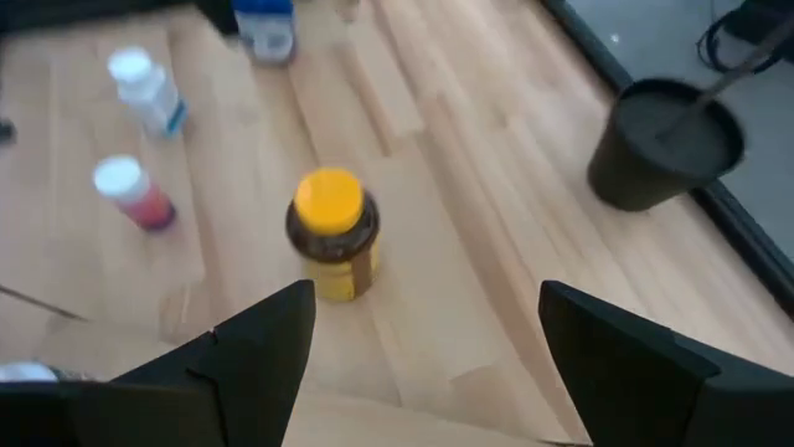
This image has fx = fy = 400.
<question>After a left-right mirror of this image, would the white bottle cap at [119, 174] sit in the right or left half?
a) right
b) left</question>
<answer>a) right</answer>
<question>Sweeping across the picture rightward, which of the white bottle cap at [119, 174] or the yellow-capped amber bottle at [331, 212] gets touched first?
a) the yellow-capped amber bottle
b) the white bottle cap</question>
<answer>b) the white bottle cap</answer>
<question>With a left-right mirroring error, which side of the gripper would the yellow-capped amber bottle at [331, 212] show up on in the camera image, left or right?
a) right
b) left</question>
<answer>a) right</answer>
